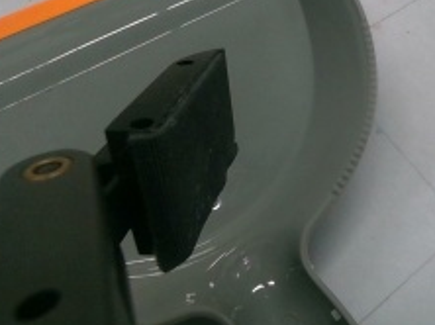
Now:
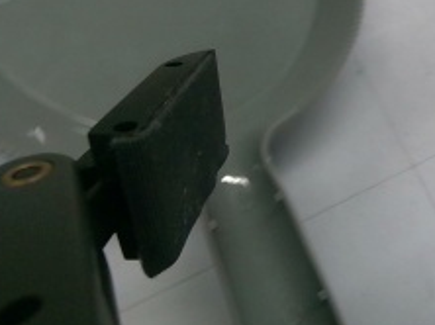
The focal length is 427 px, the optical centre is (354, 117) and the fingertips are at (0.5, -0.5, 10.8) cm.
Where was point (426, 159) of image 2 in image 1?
out of view
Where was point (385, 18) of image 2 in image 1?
[391, 66]
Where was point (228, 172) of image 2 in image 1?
[263, 278]
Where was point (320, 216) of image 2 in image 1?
[376, 313]
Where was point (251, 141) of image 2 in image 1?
[285, 243]
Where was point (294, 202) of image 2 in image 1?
[345, 304]
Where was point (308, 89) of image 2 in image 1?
[335, 169]
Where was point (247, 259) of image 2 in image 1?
out of view
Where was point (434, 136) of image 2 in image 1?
out of view
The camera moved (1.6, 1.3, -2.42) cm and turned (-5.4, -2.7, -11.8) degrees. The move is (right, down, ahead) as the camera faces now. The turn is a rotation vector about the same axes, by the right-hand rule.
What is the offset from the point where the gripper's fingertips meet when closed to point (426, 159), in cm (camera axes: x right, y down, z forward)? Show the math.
In image 1: out of view, so can't triangulate
Depth by eye ≈ 18.7 cm
Right of the camera = (x - centre x) * depth / focal length = (426 - 354) * 18.7 / 427 = 3.2 cm
Down from the camera = (y - centre y) * depth / focal length = (159 - 117) * 18.7 / 427 = 1.8 cm
From the fingertips = (right, down, depth) - fingertips = (3.2, 1.8, 18.7) - (0.5, -0.5, 10.8) = (2.7, 2.3, 7.9) cm
If I closed now, would that point be between the fingertips? no
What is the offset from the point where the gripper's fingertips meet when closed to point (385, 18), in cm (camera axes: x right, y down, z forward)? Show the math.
In image 1: (391, 66)
Lens distortion: small
Without the rotation = (391, 66) rotated by (5.4, 2.7, 11.8) degrees = (426, 35)
Disparity in x = 426 - 385 = 41 px
Pixels from centre = 426 - 354 = 72 px
Depth = (focal length * move right - pixels from centre * move ahead) / disparity = (427 * 1.6 - 72 * (-2.42)) / 41 = (683.2 - (-174.24)) / 41 = 857.44 / 41 = 20.9 cm
Right of the camera = (x - centre x) * depth / focal length = (385 - 354) * 20.9 / 427 = 1.5 cm
Down from the camera = (y - centre y) * depth / focal length = (18 - 117) * 20.9 / 427 = -4.8 cm
From the fingertips = (right, down, depth) - fingertips = (1.5, -4.8, 20.9) - (0.5, -0.5, 10.8) = (1.0, -4.3, 10.1) cm
If I closed now, would that point be between the fingertips? no
